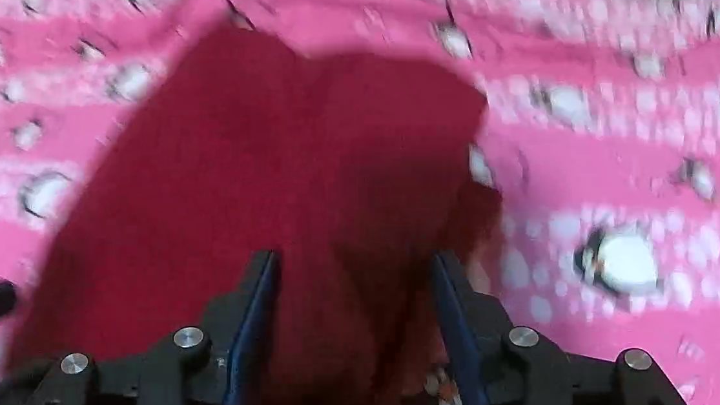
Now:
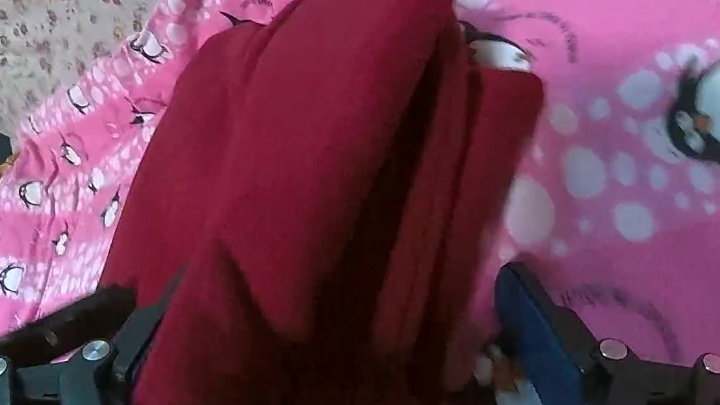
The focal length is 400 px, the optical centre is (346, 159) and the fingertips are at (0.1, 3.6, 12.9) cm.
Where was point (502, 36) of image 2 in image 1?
[478, 145]
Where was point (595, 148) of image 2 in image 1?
[525, 255]
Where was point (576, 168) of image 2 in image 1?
[510, 265]
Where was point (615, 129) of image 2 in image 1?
[541, 247]
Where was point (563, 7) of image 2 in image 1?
[526, 143]
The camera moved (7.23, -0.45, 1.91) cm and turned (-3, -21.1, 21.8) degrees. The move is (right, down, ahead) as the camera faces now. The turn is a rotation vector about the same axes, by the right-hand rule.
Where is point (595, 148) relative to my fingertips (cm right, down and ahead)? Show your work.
In image 1: (525, 255)
Lens distortion: noticeable, but triangulation still works here
Without the rotation = (525, 255) rotated by (3, 21.1, -21.8) degrees = (772, 131)
Shift in x = 772 - 595 = 177 px
Pixels from centre = 772 - 346 = 426 px
Depth = (focal length · move right - pixels from centre · move ahead) / shift = (400 · 7.23 - 426 · 1.91) / 177 = (2892 - 813.66) / 177 = 2078.34 / 177 = 11.7 cm
Right of the camera ≈ 8.4 cm
Down from the camera ≈ -0.4 cm
From the fingertips = (right, down, depth) - fingertips = (8.4, -0.4, 11.7) - (0.1, 3.6, 12.9) = (8.3, -4.0, -1.2) cm
Would closing now pinch that exact spot? no
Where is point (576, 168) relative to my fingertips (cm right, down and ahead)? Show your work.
In image 1: (510, 265)
Lens distortion: noticeable, but triangulation still works here
Without the rotation = (510, 265) rotated by (3, 21.1, -21.8) degrees = (753, 150)
Shift in x = 753 - 576 = 177 px
Pixels from centre = 753 - 346 = 407 px
Depth = (focal length · move right - pixels from centre · move ahead) / shift = (400 · 7.23 - 407 · 1.91) / 177 = (2892 - 777.37) / 177 = 2114.63 / 177 = 11.9 cm
Right of the camera ≈ 7.8 cm
Down from the camera ≈ 0.3 cm
From the fingertips = (right, down, depth) - fingertips = (7.8, 0.3, 11.9) - (0.1, 3.6, 12.9) = (7.7, -3.3, -1.0) cm
Would closing now pinch that exact spot? no
